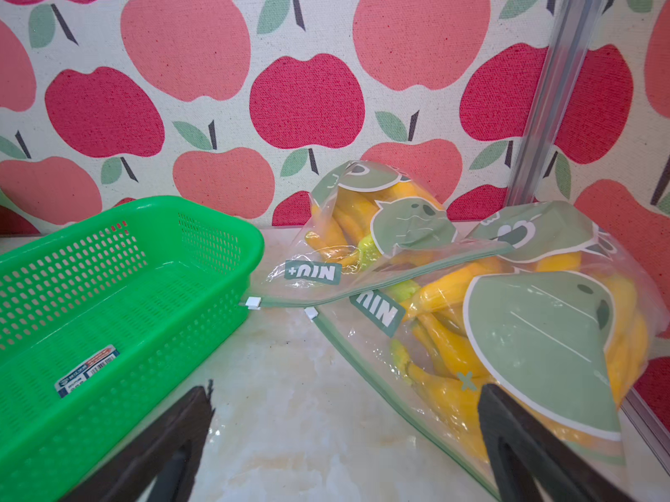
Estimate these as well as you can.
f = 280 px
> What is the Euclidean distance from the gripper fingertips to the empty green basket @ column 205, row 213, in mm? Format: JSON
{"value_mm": 349}
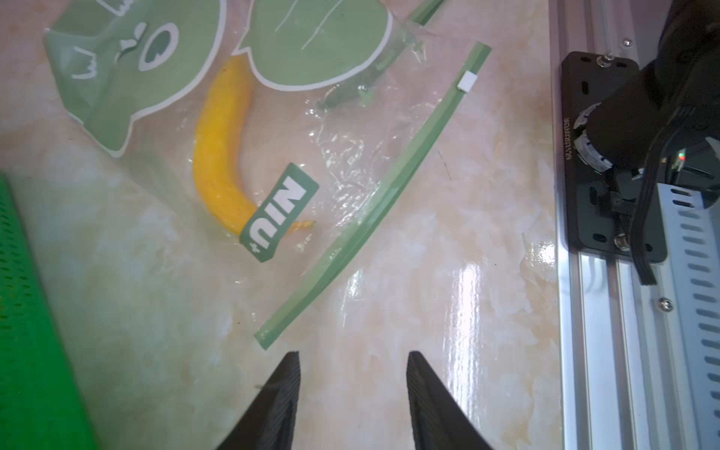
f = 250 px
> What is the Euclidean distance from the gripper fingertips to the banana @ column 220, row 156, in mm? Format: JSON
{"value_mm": 192}
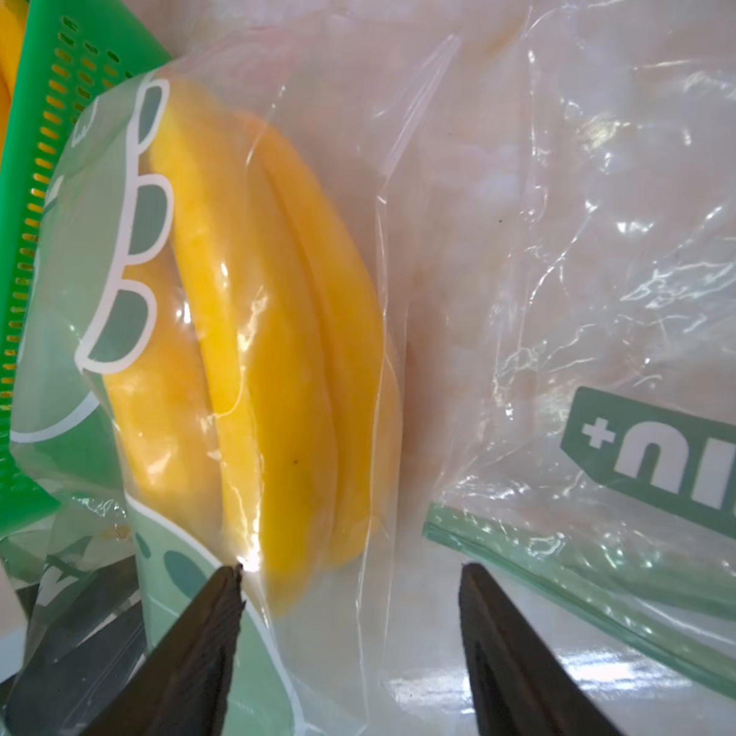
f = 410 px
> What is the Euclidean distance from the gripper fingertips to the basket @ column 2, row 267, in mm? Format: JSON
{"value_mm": 215}
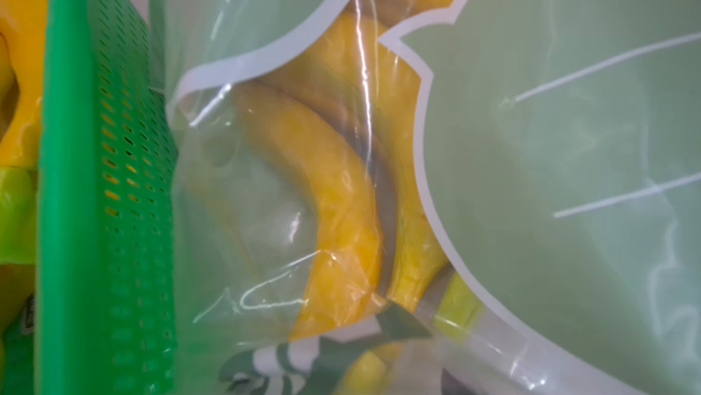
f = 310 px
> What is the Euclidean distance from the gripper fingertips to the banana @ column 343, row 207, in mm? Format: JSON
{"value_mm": 51}
